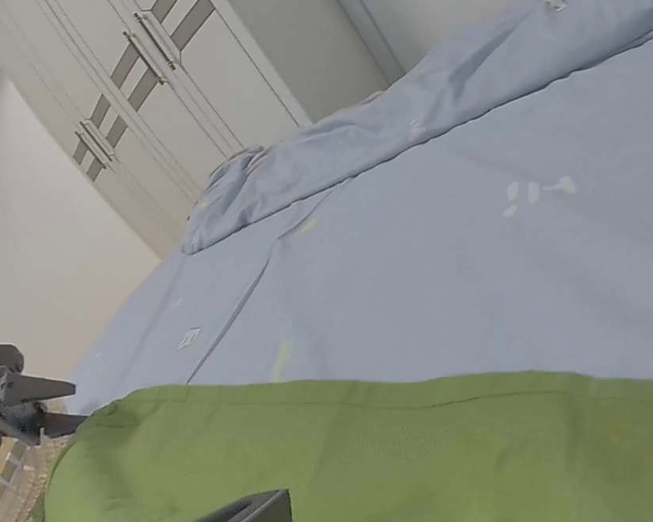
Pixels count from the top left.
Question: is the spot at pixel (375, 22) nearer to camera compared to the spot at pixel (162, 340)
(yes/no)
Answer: no

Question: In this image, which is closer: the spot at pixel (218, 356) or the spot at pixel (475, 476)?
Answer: spot at pixel (475, 476)

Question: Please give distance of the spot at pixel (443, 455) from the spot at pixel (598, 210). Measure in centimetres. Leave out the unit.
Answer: 14.6

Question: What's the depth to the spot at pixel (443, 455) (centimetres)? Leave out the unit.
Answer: 13.1

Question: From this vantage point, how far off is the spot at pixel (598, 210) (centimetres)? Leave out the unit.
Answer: 17.7

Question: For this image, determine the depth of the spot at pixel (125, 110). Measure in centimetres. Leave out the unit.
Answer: 168.1

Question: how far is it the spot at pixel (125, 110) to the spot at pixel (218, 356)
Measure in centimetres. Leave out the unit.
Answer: 166.9

